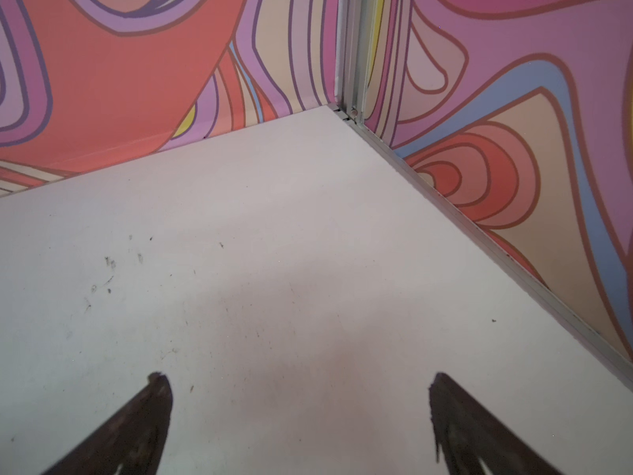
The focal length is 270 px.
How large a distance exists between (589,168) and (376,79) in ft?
0.896

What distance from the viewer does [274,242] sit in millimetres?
243

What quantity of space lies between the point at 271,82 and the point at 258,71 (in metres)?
0.024

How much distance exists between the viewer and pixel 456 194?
328 millimetres

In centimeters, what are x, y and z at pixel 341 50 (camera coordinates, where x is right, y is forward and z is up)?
(3.5, 39.3, 25.8)

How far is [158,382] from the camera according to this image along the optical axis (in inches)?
3.41

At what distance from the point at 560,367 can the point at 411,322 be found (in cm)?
9.1

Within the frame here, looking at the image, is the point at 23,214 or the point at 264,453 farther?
the point at 23,214

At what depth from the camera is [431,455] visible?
0.493 ft

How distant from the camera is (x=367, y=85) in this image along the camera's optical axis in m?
0.412

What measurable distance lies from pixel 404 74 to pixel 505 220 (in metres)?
0.201

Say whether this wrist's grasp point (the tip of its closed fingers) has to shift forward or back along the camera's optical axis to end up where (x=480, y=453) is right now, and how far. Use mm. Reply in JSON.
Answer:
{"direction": "back", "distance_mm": 23}

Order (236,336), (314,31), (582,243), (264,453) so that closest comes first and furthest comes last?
(264,453) < (236,336) < (582,243) < (314,31)

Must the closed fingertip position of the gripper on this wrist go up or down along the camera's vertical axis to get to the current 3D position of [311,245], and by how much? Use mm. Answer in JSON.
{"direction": "up", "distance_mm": 44}

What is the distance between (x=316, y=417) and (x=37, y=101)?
1.370 ft

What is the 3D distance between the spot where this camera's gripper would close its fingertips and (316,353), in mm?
92

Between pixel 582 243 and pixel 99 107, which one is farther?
pixel 99 107

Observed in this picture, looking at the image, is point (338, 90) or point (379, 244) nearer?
point (379, 244)

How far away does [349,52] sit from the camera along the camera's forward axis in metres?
0.387

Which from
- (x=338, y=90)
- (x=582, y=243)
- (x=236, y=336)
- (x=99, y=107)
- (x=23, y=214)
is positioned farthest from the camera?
(x=338, y=90)

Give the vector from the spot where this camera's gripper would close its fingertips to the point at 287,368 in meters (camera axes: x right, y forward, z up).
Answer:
(-0.013, 0.083, -0.032)

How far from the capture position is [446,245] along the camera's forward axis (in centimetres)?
23.8

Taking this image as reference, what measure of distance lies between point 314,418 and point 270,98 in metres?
0.385

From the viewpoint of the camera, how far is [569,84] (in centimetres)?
19.9

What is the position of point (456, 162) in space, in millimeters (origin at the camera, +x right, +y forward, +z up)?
(158, 312, 80)

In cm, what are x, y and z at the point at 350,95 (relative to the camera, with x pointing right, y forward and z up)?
(5.2, 42.3, 21.0)

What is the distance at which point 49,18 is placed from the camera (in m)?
0.250
